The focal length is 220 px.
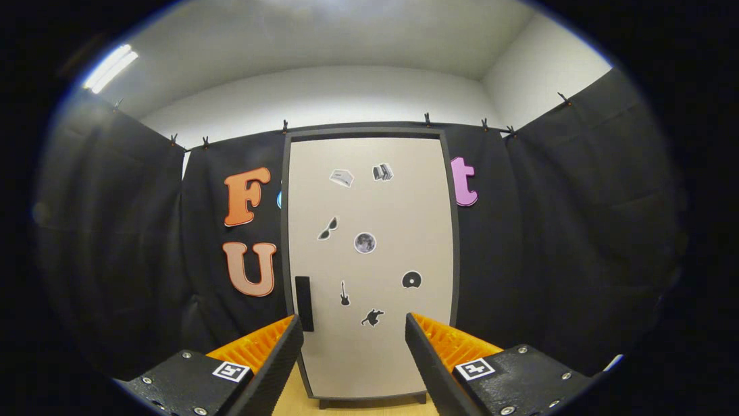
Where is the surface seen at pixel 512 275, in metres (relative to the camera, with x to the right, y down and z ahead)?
(0.771, 0.387, 0.950)

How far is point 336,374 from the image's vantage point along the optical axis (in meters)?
0.375

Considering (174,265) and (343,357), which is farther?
(174,265)

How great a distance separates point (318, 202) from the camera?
17.65 inches

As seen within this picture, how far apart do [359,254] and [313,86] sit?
5.484ft

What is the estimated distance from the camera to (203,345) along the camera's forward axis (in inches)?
26.11

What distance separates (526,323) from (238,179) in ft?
5.888

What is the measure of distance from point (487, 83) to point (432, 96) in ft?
2.587

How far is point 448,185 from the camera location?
0.461 metres

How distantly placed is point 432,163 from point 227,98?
1.940 m

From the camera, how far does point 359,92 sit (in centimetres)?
149.7

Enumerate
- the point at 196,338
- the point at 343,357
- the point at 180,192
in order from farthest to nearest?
the point at 180,192, the point at 196,338, the point at 343,357

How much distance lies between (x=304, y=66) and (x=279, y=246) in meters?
1.843

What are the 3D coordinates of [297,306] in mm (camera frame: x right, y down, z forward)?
(-147, 231, 397)

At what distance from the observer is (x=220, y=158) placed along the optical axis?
1.029 m

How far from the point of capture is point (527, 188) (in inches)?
39.45

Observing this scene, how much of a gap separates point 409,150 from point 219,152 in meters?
1.131

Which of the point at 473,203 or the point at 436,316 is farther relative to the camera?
the point at 473,203

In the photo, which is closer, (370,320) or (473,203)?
(370,320)

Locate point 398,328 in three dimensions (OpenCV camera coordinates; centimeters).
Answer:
(6.7, 29.1, 40.1)

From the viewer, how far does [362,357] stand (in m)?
0.387

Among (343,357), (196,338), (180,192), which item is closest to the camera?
(343,357)

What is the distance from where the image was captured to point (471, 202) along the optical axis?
1040mm
